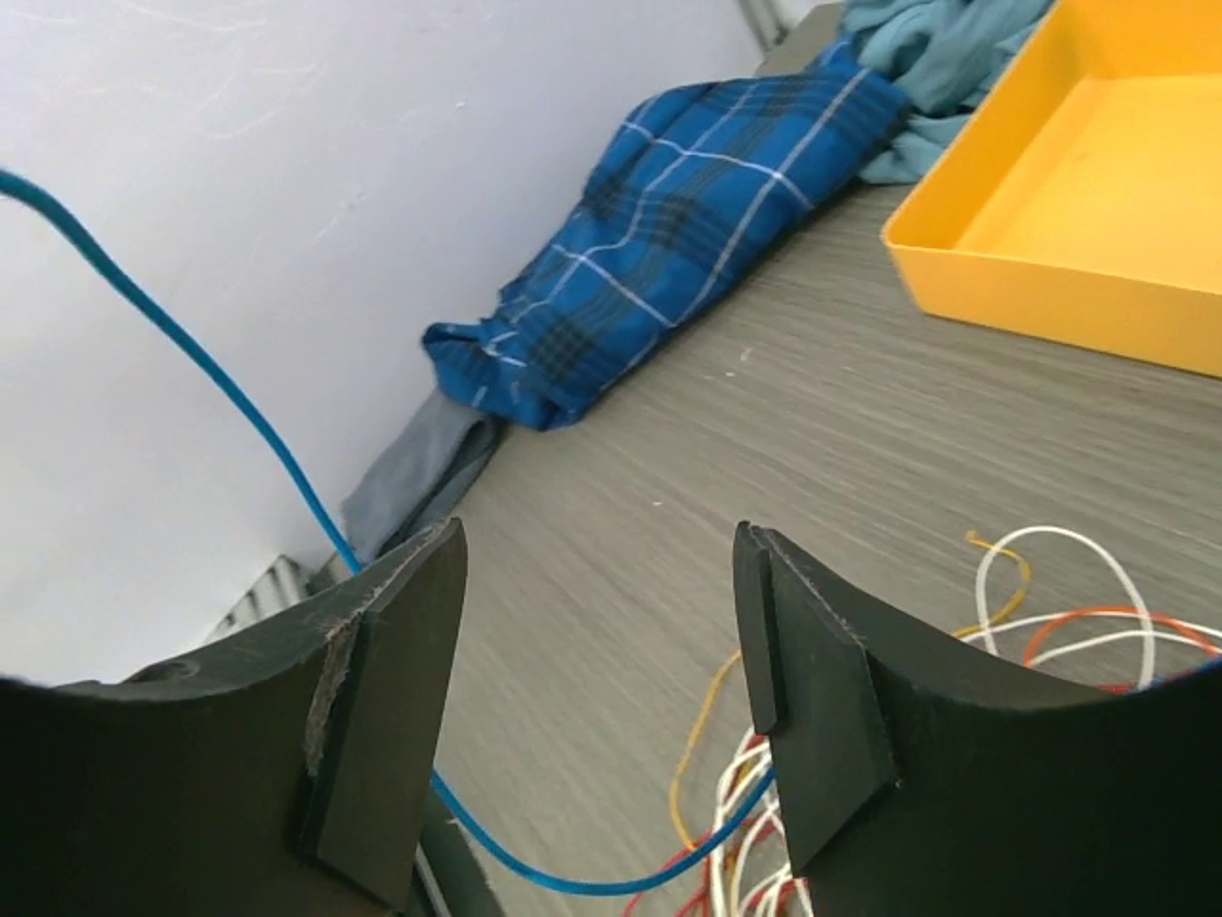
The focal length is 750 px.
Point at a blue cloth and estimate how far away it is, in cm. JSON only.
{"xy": [715, 167], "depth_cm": 52.6}
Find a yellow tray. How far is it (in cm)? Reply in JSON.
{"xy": [1062, 224], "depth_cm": 41.0}
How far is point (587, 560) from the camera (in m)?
0.48
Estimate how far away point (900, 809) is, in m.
0.07
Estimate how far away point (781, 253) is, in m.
0.54
